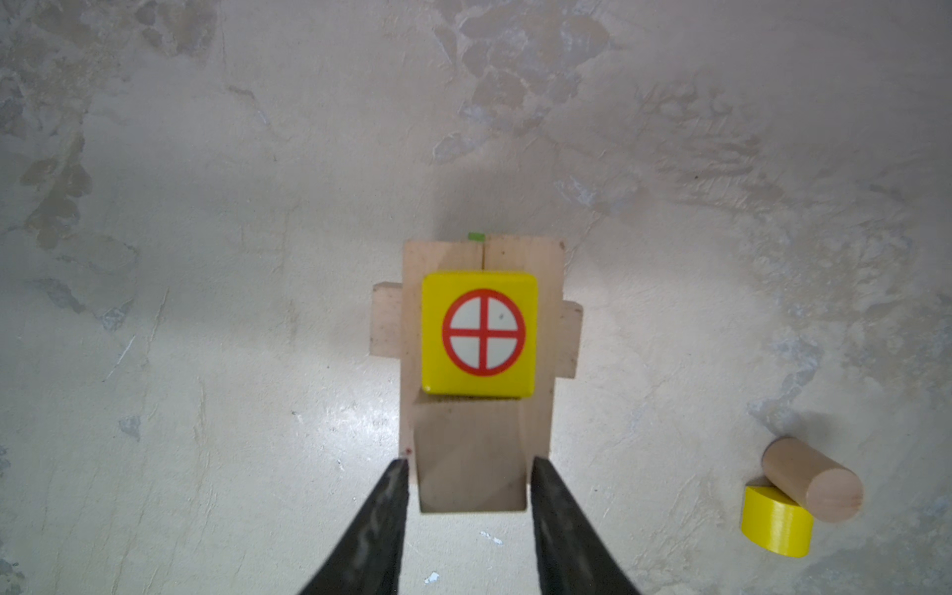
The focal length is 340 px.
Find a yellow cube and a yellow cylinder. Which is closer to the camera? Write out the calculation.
Yellow cube: pixel (481, 306), depth ~ 8.3 cm
Yellow cylinder: pixel (775, 519), depth ~ 19.7 cm
Comparison: 8.3 < 19.7
Closer: yellow cube
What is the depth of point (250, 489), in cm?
22.7
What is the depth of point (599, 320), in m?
0.204
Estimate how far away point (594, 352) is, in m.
0.206
